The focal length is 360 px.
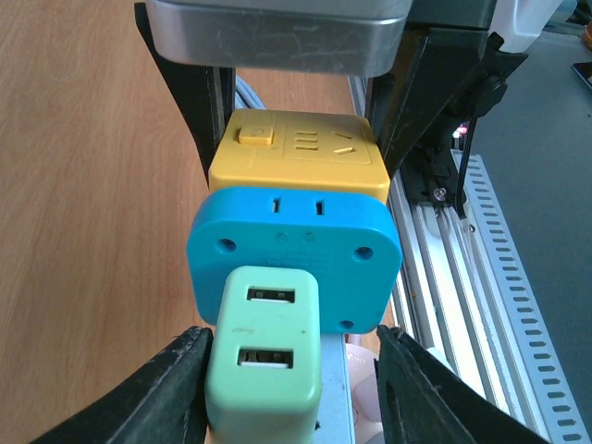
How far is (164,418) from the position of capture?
6.6cm

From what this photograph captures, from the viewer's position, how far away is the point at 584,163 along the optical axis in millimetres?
497

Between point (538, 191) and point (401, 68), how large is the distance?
429 mm

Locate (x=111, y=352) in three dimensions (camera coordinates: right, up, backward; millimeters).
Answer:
(-134, -99, -265)

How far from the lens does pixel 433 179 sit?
40.5 cm

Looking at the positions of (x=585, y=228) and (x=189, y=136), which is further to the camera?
(x=585, y=228)

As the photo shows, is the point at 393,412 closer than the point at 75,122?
Yes

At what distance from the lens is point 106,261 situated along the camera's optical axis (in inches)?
11.65

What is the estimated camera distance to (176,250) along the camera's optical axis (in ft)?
1.03

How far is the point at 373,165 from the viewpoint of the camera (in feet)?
0.40

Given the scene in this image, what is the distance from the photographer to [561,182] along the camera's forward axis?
0.47 m

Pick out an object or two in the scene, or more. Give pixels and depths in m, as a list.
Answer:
- flat blue rounded adapter (294, 250): 0.104 m
- yellow cube-shaped socket block (296, 153): 0.126 m
- mint-green USB charger plug (264, 356): 0.084 m

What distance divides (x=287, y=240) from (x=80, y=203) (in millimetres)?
281

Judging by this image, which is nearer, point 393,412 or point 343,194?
point 393,412

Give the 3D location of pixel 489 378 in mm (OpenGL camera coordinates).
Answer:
(176, -143, -321)

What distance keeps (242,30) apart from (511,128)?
0.55 meters

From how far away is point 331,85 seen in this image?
1.521ft

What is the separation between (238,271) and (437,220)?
0.35 meters
